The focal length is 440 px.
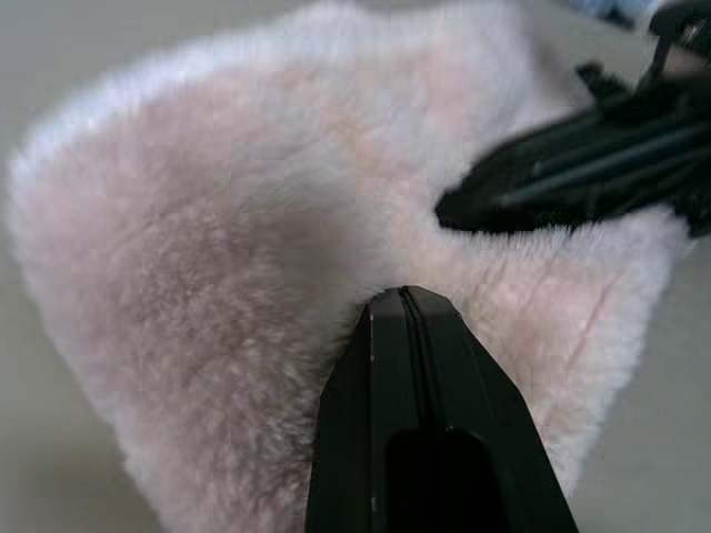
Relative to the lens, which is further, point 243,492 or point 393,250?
point 393,250

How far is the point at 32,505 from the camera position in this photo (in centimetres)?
7.8

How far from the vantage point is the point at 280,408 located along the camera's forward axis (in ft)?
0.24

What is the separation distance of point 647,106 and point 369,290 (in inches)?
3.80

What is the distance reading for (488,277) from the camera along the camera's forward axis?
11.2 cm

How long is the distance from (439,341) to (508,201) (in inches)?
2.31

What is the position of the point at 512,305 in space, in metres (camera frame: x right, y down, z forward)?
(0.039, 0.009, 0.108)

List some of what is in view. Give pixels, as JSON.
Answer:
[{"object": "towel", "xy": [222, 255]}]

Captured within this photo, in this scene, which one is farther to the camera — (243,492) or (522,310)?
(522,310)

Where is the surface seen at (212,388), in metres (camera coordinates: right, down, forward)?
(-0.024, 0.020, 0.073)

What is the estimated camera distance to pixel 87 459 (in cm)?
7.8

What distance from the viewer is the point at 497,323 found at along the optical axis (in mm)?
104

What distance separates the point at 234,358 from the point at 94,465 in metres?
0.03

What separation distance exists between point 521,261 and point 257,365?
3.00 inches

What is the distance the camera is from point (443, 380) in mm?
66

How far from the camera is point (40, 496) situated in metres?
0.08

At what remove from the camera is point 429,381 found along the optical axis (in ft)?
0.22
